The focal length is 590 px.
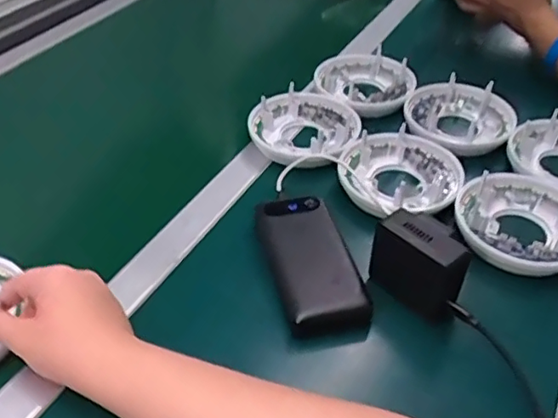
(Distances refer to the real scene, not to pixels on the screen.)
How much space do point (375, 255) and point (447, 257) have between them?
0.243 feet

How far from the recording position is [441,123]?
73.9 centimetres

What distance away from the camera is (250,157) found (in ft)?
2.26

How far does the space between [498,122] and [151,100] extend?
0.91m

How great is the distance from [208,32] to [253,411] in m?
1.04

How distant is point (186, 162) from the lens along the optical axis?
145.8 cm

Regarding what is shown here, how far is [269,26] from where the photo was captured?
118.4cm

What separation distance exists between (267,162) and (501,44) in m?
0.44

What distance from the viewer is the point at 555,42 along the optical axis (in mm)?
734

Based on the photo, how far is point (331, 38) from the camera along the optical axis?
3.664 ft

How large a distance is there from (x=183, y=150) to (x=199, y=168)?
0.06 meters

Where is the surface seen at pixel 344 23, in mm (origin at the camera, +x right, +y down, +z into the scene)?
(121, -341, 1084)

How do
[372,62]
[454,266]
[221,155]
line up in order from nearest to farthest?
[454,266] → [372,62] → [221,155]

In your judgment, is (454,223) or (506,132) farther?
(506,132)

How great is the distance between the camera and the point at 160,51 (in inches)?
52.68

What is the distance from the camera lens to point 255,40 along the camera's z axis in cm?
122.7

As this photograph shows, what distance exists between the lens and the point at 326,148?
2.241 feet

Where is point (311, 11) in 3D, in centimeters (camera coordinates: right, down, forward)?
(6.1, -37.0, 110.5)

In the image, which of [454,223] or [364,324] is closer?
[364,324]

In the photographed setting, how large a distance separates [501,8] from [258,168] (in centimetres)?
42.2

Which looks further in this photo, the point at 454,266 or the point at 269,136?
the point at 269,136

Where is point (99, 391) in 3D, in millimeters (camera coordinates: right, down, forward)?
(-126, 129, 416)

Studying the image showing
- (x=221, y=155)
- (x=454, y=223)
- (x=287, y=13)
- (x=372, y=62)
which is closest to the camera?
(x=454, y=223)
